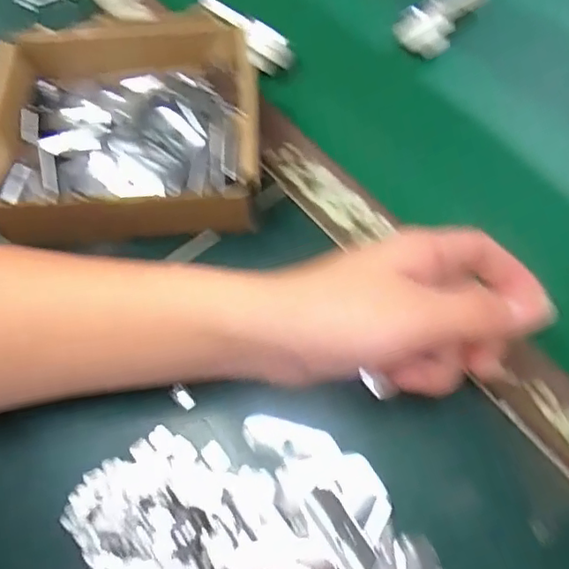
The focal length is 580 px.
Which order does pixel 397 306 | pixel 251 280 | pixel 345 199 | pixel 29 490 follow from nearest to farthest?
1. pixel 397 306
2. pixel 251 280
3. pixel 29 490
4. pixel 345 199

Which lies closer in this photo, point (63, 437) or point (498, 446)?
point (498, 446)

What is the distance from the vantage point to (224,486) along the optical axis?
0.31 meters

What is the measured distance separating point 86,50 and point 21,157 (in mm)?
91

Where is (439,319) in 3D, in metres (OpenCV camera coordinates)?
(0.071, 0.016, 0.263)

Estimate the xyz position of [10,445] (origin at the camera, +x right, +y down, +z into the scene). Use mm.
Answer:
(-158, 92, 345)

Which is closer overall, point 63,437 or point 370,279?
point 370,279

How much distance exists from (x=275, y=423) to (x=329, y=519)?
0.06 meters

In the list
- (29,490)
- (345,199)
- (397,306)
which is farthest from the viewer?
(345,199)

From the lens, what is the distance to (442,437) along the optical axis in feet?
1.04

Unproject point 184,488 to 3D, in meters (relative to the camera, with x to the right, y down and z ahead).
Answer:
(-0.052, 0.107, 0.314)

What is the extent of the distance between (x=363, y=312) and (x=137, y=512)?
0.16m

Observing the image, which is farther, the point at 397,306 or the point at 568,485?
the point at 568,485

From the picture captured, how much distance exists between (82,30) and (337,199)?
0.699 ft

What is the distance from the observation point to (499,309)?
0.882 feet

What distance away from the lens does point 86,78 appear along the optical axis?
0.43 meters

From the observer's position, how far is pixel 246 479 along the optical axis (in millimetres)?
314

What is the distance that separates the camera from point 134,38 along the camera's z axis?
40.1 centimetres

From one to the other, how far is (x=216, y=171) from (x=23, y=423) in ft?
0.62

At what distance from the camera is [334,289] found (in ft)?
0.91

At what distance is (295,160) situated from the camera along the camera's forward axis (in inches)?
16.01

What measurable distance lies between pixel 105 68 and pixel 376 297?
285mm

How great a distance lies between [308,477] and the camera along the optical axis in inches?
12.31
